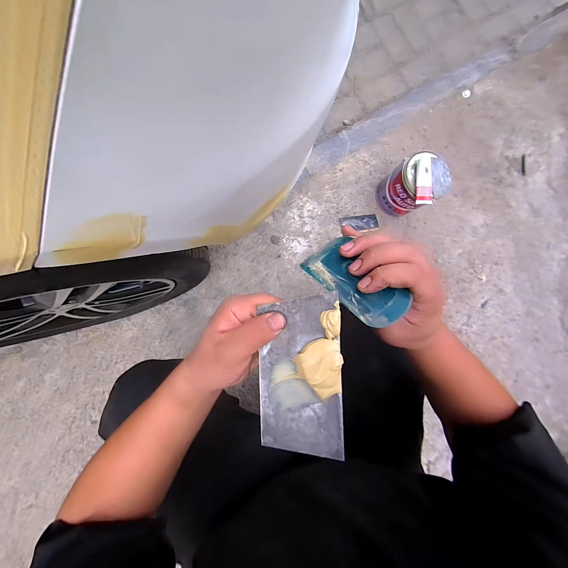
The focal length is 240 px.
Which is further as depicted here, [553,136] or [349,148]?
[553,136]

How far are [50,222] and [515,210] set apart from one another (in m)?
1.341

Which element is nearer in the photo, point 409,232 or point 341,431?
point 341,431

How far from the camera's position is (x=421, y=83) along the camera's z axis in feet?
3.061

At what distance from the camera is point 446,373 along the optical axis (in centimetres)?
29.4

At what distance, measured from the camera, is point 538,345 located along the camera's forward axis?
36.32 inches

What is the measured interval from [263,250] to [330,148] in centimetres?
44.2

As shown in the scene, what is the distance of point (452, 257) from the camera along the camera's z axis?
36.07 inches

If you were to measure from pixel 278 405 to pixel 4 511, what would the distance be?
1086 millimetres

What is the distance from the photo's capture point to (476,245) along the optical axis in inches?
36.50

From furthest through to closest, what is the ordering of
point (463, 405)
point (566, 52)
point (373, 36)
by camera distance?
point (566, 52), point (373, 36), point (463, 405)

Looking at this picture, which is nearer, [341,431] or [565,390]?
[341,431]

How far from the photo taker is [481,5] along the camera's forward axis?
1.027 meters

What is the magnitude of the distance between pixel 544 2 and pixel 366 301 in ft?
5.995

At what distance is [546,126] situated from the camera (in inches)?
38.86

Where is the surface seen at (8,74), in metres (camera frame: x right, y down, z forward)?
(-0.107, -0.082, 0.095)

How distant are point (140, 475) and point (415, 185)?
885 mm

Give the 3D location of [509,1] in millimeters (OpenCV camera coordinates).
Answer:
(961, -1200, 1033)

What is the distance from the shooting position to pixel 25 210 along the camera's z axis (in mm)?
146

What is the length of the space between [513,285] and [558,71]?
913mm

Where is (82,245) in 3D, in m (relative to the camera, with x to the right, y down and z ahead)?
(-0.164, -0.032, 0.198)

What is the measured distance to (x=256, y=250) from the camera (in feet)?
2.709

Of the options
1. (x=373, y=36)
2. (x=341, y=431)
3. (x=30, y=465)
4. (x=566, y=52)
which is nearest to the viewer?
(x=341, y=431)
